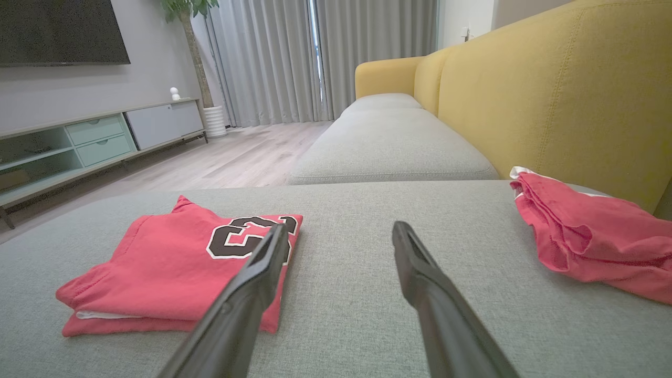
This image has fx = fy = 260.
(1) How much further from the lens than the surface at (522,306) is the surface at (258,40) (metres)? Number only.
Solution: 3.175
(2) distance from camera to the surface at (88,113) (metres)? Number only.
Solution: 2.014
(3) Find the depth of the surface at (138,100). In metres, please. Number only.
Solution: 2.455
